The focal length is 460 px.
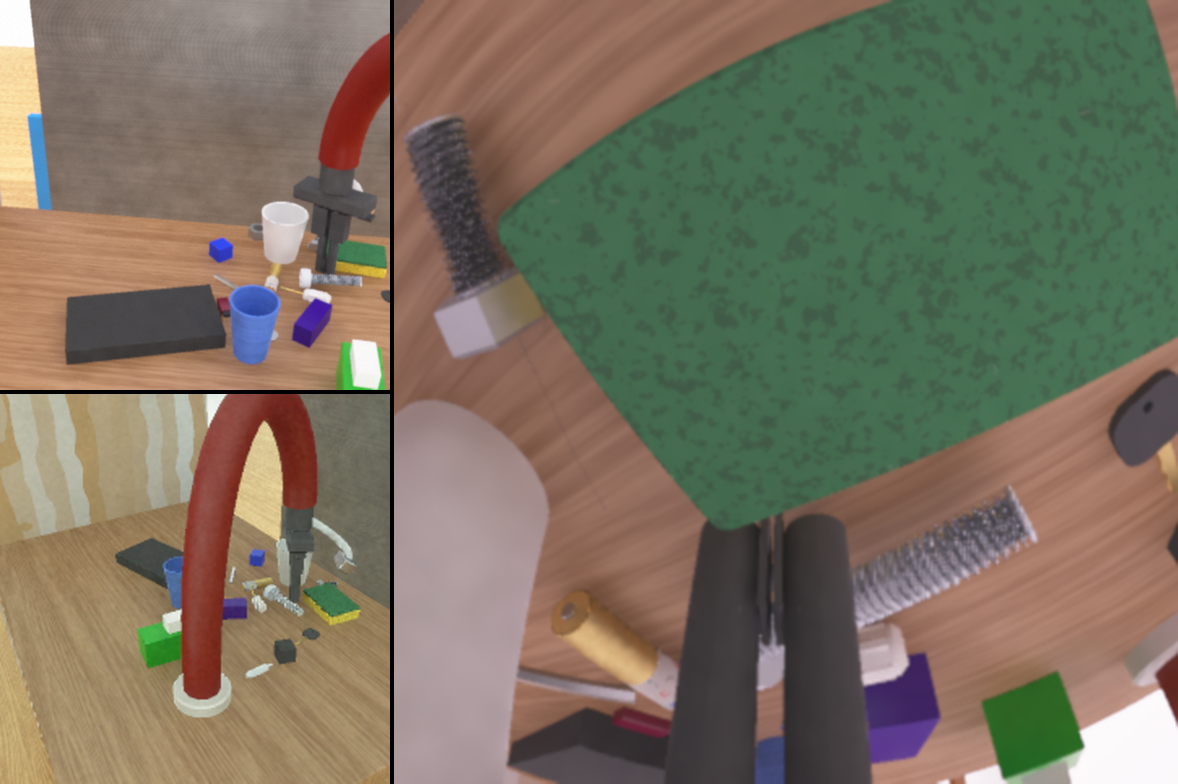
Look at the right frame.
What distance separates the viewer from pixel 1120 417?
0.321 ft

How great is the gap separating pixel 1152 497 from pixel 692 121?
0.555 feet

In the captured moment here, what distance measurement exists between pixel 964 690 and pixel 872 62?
25.8cm

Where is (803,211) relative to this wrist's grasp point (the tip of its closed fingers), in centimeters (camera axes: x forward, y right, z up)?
(-5.0, 0.5, 5.4)

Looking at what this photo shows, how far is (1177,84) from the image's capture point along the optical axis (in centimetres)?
5.7

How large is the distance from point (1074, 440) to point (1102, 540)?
0.059 meters

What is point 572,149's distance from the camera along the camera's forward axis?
67 mm

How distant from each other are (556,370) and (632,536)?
52 mm

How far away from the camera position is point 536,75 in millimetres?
59

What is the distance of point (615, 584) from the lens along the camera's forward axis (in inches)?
5.08

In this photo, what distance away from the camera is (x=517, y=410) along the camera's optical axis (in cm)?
9.5

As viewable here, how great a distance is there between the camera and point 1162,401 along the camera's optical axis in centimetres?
9.5

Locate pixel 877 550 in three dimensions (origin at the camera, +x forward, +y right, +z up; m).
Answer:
(0.122, 0.025, -0.044)

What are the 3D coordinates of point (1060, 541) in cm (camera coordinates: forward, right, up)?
(12.7, 9.0, -4.9)

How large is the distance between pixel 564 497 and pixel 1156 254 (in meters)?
0.137

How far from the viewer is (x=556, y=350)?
8.7cm

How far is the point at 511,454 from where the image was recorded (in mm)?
97

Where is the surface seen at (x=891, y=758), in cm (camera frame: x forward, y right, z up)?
(16.7, 4.9, -17.5)
